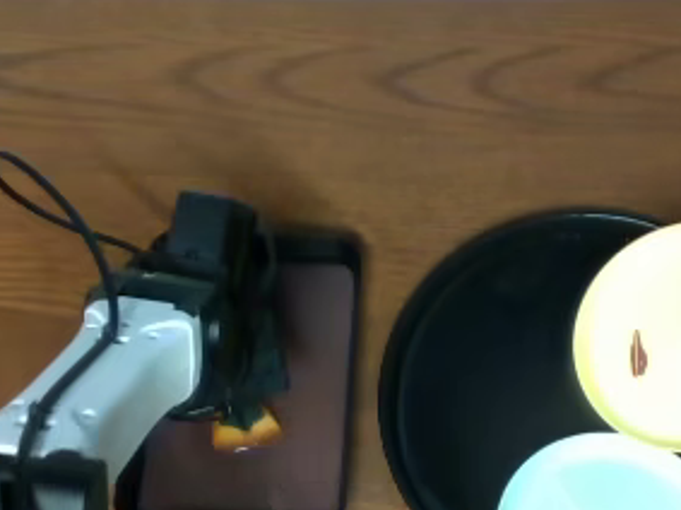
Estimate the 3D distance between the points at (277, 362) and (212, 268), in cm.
13.3
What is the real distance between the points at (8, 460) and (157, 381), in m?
0.127
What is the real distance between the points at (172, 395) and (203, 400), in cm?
21.1
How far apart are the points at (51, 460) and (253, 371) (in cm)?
36.3
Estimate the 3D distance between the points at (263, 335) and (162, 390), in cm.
23.6
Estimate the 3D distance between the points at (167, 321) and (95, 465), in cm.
16.2
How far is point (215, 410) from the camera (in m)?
0.846
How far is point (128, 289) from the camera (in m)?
0.653
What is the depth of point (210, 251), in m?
0.727
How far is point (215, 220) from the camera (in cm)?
73.0
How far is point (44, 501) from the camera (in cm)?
46.3
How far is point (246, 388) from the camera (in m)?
0.838
